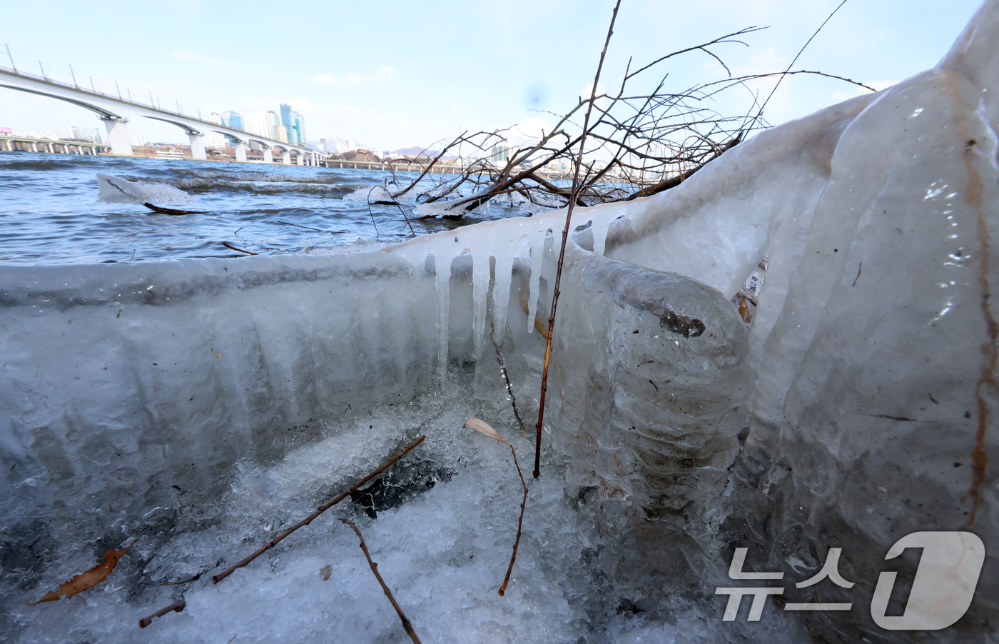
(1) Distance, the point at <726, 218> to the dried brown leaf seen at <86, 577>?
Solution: 53.2 centimeters
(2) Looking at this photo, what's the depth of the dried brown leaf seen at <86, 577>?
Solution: 31.3 centimeters
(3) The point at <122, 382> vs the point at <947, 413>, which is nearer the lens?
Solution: The point at <947, 413>
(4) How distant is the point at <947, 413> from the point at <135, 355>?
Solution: 47.8 centimeters
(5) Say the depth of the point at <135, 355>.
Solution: 32.6 centimeters
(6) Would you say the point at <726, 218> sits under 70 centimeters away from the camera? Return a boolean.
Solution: True
